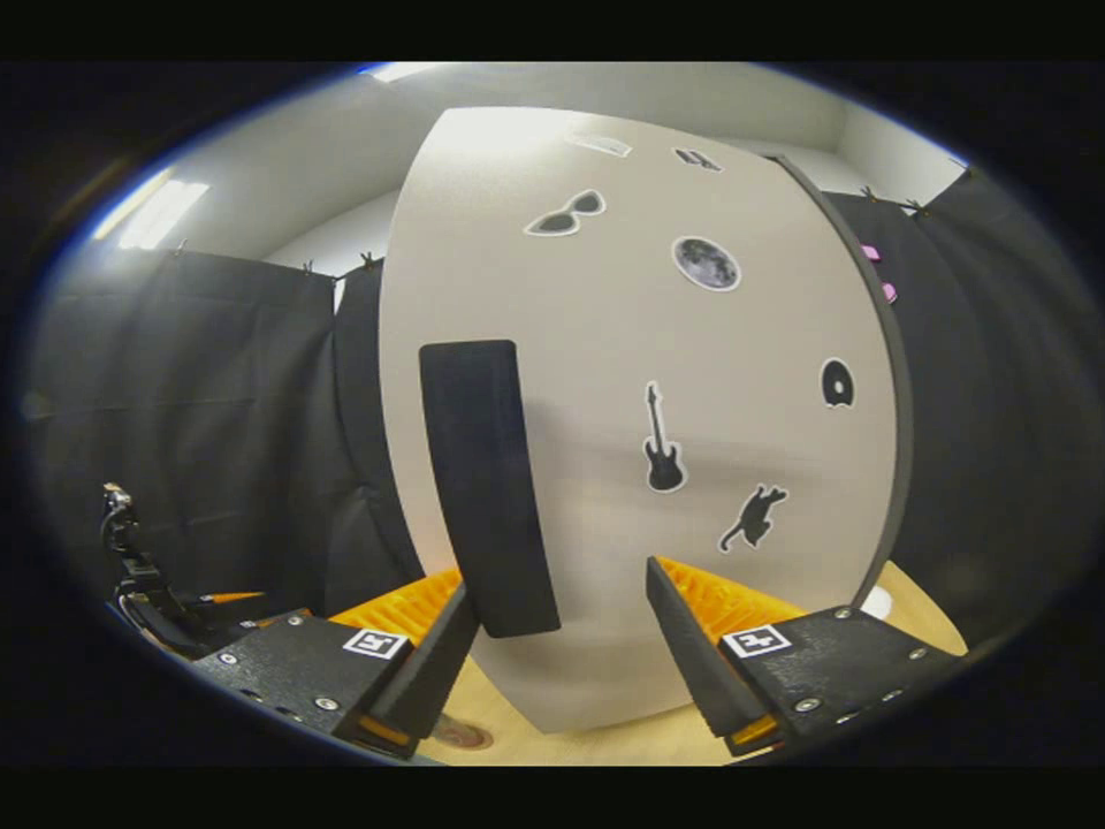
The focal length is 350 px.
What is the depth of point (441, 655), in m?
0.08
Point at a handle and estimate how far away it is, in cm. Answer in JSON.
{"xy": [486, 484], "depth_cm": 11.5}
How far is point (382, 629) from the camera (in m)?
0.08
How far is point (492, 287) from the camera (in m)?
0.14
